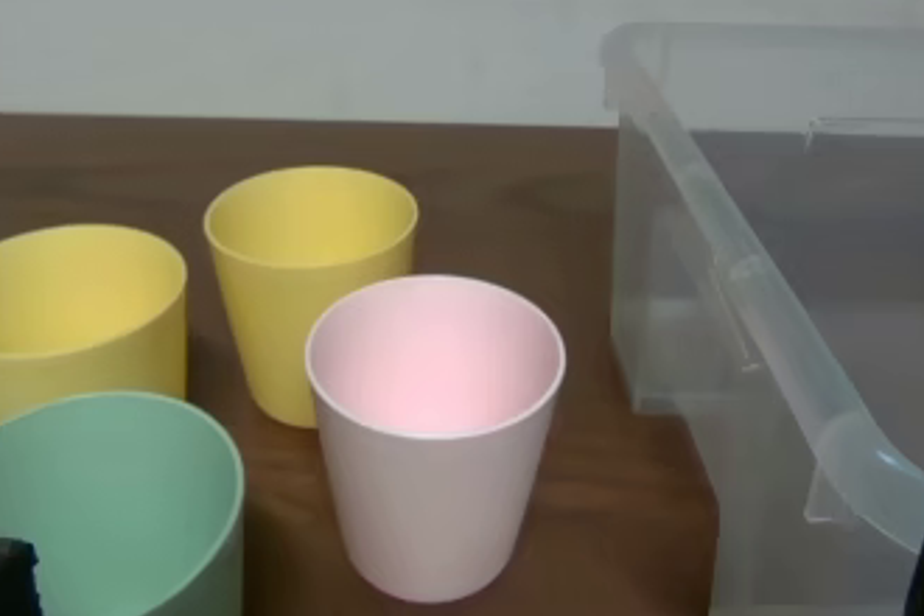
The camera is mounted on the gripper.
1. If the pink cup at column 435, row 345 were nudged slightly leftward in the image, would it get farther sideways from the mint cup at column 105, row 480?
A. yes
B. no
B. no
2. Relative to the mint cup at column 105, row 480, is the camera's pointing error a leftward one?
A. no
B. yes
A. no
